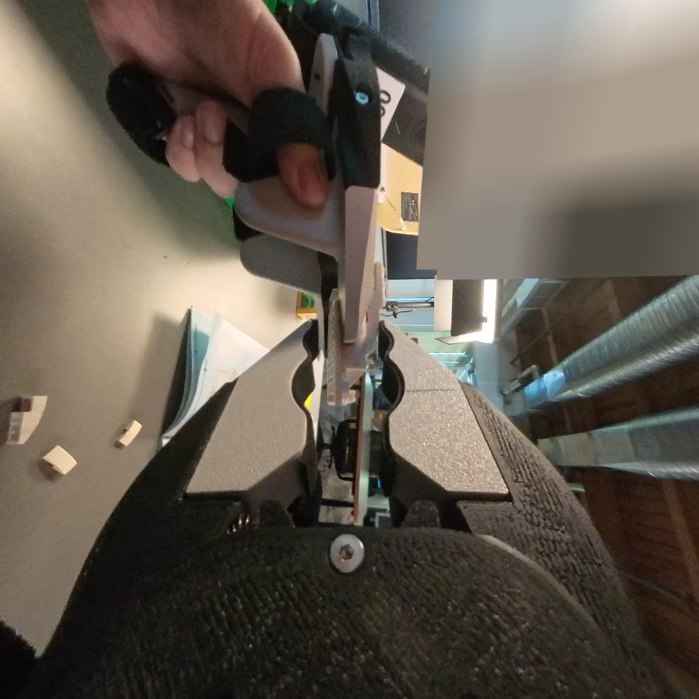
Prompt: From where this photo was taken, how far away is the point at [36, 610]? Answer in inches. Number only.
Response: 6.4

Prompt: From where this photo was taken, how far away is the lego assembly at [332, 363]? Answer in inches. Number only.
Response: 5.2

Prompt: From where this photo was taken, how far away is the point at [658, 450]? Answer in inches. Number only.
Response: 83.1

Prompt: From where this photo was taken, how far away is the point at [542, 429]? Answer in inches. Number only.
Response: 172.3

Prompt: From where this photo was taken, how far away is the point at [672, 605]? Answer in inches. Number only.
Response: 102.5

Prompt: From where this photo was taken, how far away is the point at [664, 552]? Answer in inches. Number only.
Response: 105.2

